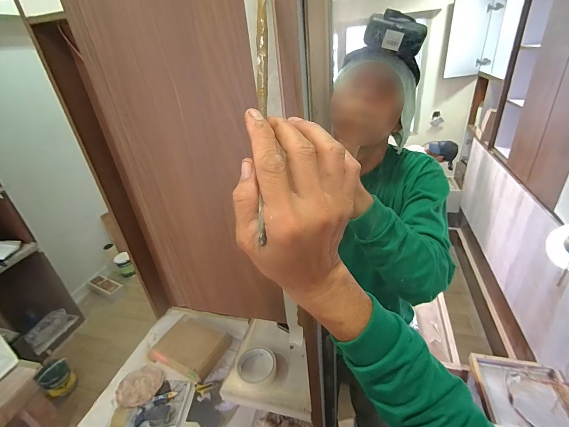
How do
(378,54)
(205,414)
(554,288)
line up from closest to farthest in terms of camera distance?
(378,54) → (205,414) → (554,288)

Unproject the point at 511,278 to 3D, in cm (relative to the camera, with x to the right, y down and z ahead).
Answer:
(146.8, 41.8, 189.5)

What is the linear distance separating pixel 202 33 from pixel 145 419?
4.334ft

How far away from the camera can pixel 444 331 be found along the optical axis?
1815mm

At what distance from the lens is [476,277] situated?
2419 millimetres

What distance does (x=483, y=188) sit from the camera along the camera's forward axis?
238.8 centimetres

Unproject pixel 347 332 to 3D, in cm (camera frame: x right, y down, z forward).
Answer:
(5.5, 10.5, 25.8)

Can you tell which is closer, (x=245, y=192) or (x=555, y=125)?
(x=245, y=192)

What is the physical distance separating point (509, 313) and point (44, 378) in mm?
3175

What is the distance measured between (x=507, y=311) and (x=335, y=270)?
2.323 meters

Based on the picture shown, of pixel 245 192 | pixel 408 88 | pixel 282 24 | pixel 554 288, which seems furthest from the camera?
pixel 554 288

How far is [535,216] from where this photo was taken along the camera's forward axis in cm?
166.1

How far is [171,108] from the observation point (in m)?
0.329

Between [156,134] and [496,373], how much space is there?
70.11 inches

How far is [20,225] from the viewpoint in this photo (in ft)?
7.127

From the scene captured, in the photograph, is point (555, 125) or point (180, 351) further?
point (555, 125)

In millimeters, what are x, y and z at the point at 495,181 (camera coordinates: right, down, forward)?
(1558, -239, 2162)

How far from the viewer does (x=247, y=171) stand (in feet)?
0.721

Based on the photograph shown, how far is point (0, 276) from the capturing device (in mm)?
2126

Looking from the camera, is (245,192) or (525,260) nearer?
(245,192)

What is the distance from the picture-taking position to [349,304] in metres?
0.261

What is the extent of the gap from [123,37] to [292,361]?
660mm

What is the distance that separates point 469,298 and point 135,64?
2808 millimetres
